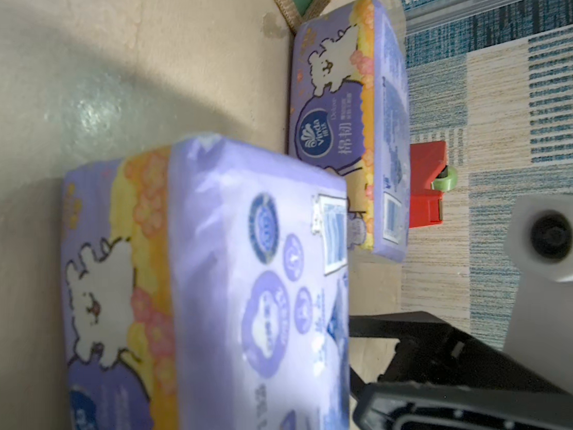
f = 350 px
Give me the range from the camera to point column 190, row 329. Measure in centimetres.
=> 6.3 cm
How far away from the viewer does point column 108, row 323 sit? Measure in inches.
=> 2.7 in
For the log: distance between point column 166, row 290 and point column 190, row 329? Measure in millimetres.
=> 9 mm
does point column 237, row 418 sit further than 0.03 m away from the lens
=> yes
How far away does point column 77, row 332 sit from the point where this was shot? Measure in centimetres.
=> 7.3 cm
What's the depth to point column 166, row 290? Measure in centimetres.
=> 6.4 cm
